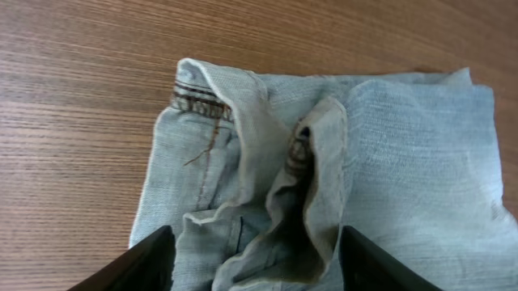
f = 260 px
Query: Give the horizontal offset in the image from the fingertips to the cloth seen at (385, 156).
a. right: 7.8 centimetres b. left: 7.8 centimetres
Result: a. right: 7.8 centimetres
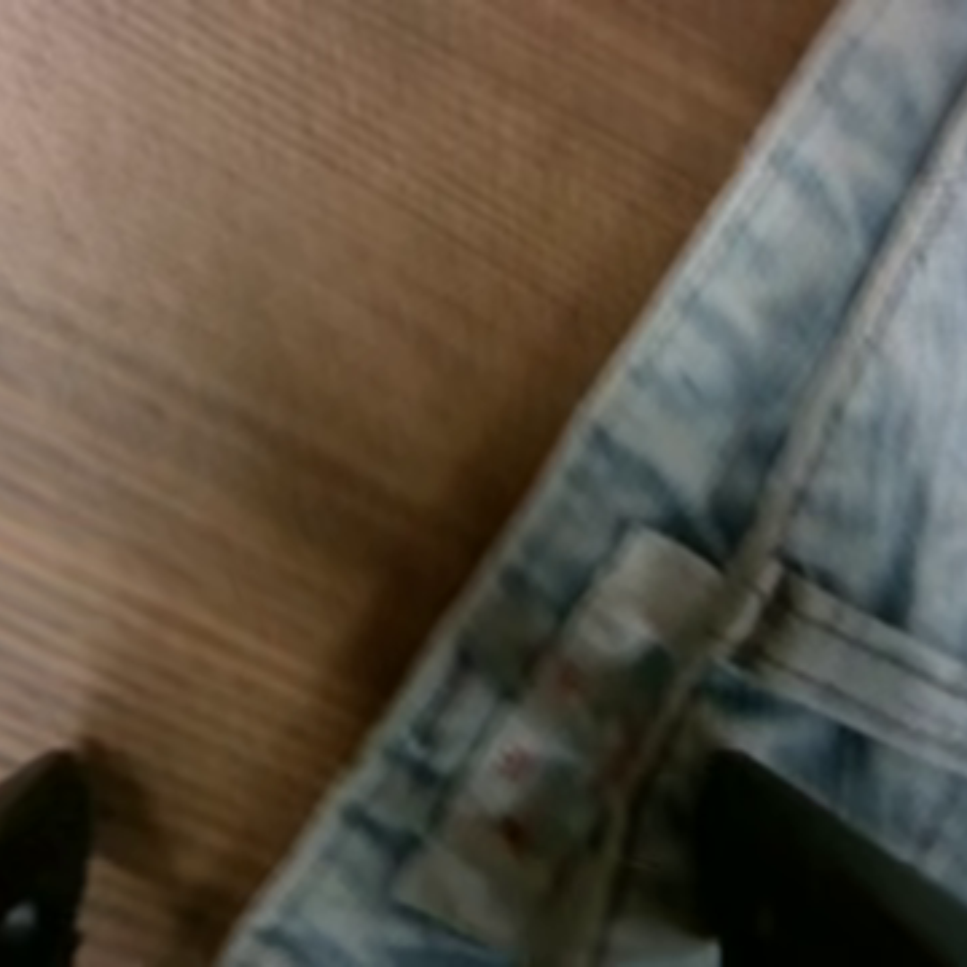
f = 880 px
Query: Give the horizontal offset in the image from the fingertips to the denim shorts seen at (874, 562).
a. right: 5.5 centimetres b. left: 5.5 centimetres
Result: a. right: 5.5 centimetres
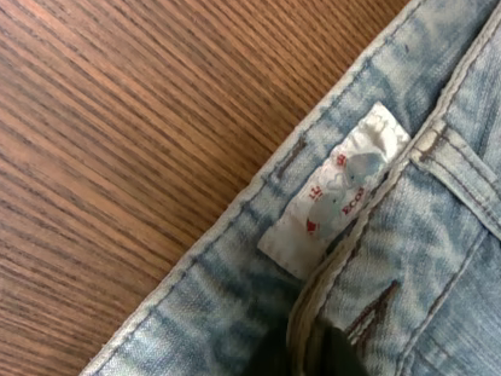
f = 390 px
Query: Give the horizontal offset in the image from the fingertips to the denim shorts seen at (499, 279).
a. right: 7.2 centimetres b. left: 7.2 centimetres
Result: a. right: 7.2 centimetres
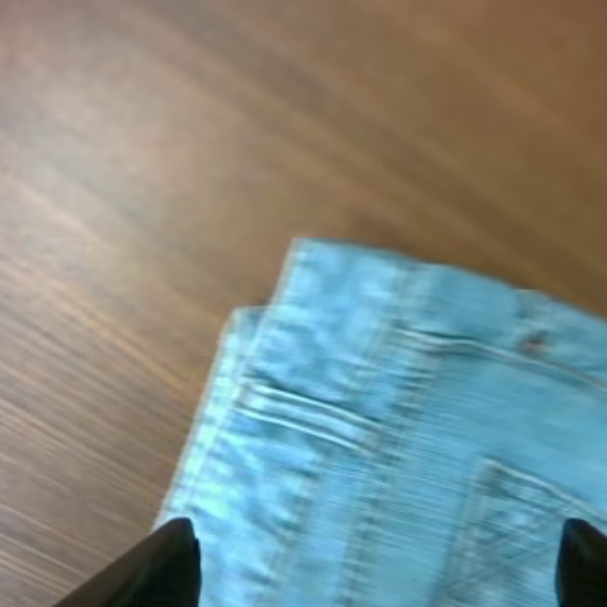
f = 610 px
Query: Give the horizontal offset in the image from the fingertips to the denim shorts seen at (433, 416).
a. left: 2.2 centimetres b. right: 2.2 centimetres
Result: b. right: 2.2 centimetres
